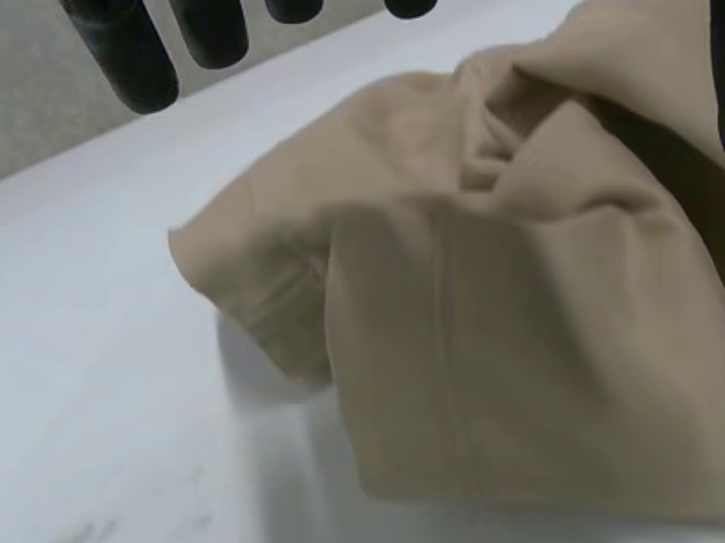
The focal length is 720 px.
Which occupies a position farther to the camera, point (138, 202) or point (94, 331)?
point (138, 202)

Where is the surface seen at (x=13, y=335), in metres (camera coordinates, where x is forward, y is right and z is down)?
(0.430, -0.199, 0.037)

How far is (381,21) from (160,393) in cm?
52.7

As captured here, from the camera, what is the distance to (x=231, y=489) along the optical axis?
253mm

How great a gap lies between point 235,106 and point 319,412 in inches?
17.85

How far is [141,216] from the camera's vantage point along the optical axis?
51.2 cm

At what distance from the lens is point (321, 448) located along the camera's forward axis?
0.253m

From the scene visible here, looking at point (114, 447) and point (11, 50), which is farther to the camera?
point (11, 50)

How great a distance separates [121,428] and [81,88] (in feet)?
1.729

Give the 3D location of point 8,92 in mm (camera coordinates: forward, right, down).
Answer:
(725, -343, -175)

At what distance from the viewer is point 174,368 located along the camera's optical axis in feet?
1.086

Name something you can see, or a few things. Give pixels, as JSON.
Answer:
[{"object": "shorts", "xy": [572, 350]}]

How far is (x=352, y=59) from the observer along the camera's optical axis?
2.137 feet

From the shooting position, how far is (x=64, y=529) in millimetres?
272

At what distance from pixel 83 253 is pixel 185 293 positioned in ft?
0.486

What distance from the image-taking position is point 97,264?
1.536ft

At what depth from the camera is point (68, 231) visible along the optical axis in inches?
21.55

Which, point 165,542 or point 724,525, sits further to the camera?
point 165,542
